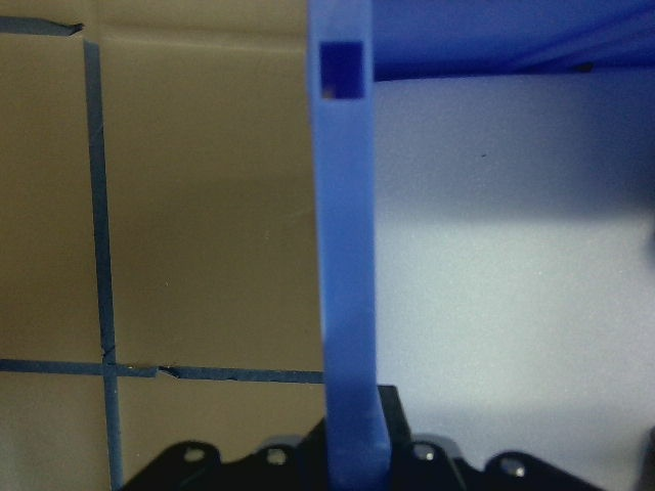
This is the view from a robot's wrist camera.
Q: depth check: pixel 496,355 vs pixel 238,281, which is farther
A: Pixel 238,281.
